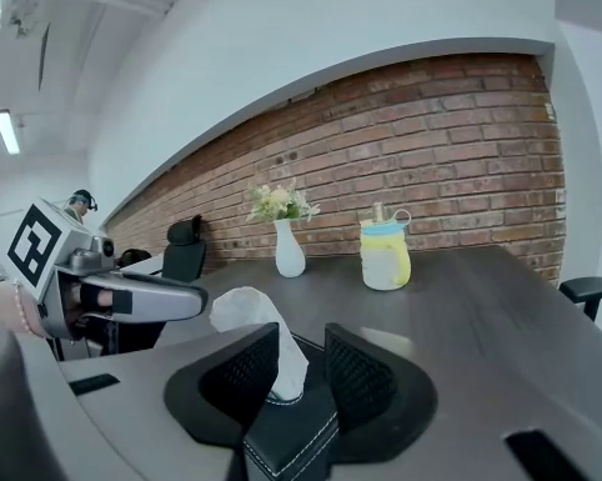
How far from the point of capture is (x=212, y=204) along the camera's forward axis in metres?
1.034

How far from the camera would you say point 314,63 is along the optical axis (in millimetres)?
482

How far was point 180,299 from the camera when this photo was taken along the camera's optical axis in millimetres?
148

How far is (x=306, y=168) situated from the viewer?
2.422 ft

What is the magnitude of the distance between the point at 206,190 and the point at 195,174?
150 millimetres

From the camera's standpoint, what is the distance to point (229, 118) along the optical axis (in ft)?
2.292

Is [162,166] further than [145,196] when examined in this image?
No

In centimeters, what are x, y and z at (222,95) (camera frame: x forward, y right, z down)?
(66.9, -35.1, -63.8)

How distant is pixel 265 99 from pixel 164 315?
774 mm

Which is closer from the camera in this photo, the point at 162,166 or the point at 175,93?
the point at 175,93

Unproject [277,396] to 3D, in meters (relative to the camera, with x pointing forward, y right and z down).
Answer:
(0.140, -0.021, 0.138)

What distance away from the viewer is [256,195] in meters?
0.620

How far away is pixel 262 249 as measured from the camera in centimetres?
94.9

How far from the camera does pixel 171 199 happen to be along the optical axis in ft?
4.050

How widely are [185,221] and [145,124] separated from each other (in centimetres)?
84.7

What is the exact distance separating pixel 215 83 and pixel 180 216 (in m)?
0.919

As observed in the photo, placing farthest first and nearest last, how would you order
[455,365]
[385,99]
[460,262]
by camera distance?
[385,99] > [460,262] > [455,365]

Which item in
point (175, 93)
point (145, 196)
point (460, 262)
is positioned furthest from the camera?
point (145, 196)

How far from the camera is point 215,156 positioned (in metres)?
0.937

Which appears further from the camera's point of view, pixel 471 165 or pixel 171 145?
pixel 171 145

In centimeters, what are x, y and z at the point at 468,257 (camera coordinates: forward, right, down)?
(46.3, 51.6, 6.0)

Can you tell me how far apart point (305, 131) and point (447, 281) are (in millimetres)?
718

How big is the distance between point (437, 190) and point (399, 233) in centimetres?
31.8
